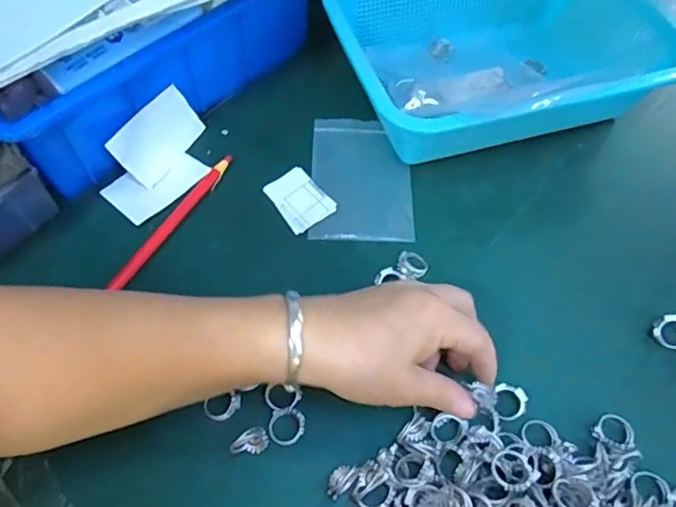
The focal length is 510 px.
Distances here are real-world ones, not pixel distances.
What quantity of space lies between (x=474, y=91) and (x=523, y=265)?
0.573ft

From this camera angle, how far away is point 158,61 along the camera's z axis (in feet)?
1.218

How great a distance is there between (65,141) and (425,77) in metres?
0.296

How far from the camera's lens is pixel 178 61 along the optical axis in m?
0.384

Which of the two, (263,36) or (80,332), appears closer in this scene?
(80,332)

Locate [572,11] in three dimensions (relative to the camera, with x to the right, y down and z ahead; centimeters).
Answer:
(21.8, -22.6, 47.6)

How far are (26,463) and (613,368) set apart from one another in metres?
0.369

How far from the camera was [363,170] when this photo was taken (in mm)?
414

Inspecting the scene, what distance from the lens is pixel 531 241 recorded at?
39.2 centimetres

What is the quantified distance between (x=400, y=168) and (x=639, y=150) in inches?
8.21

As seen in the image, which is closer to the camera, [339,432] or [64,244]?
[339,432]

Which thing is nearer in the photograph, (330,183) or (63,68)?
(63,68)

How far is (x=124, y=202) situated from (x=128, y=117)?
6.3cm

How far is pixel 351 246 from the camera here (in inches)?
14.92

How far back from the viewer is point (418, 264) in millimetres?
367

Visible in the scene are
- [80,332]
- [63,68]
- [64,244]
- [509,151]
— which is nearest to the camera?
[80,332]

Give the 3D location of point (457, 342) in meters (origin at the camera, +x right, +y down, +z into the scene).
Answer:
(0.066, 0.049, 0.280)

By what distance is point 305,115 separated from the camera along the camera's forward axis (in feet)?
1.449

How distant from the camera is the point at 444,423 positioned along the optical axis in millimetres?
310

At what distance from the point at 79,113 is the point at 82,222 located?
8.2 centimetres

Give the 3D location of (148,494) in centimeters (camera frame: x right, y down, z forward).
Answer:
(-10.8, 13.7, 29.0)

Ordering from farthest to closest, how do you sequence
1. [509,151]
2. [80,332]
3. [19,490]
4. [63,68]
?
[509,151]
[63,68]
[19,490]
[80,332]

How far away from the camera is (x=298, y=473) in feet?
0.975
